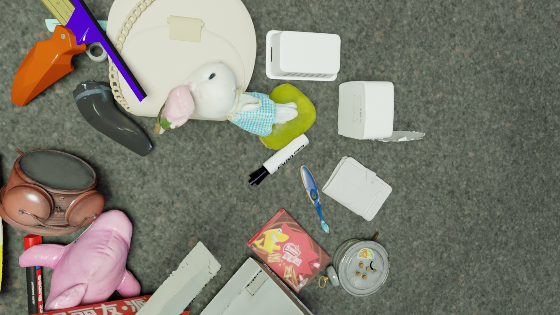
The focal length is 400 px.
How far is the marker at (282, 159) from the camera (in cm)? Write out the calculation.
Edges: (249, 183), (306, 136)
True size across the line of sight ≈ 12.7 cm
Apparent size = √((306 − 249)² + (183 − 136)²) = 74 px
Distance = focal length × true size / apparent size = 400 × 12.7 / 74 = 68.6 cm
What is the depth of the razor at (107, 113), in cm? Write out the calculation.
Edges: (84, 80), (141, 156)
True size across the line of sight ≈ 14.6 cm
Apparent size = √((141 − 84)² + (156 − 80)²) = 95 px
Distance = focal length × true size / apparent size = 400 × 14.6 / 95 = 61.5 cm
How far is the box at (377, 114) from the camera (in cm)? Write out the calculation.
Edges: (338, 133), (424, 133)
True size across the line of sight ≈ 14.8 cm
Apparent size = 424 − 338 = 86 px
Distance = focal length × true size / apparent size = 400 × 14.8 / 86 = 68.8 cm
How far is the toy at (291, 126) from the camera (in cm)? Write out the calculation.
Edges: (259, 139), (307, 96)
True size across the line of sight ≈ 10.8 cm
Apparent size = √((307 − 259)² + (139 − 96)²) = 64 px
Distance = focal length × true size / apparent size = 400 × 10.8 / 64 = 67.5 cm
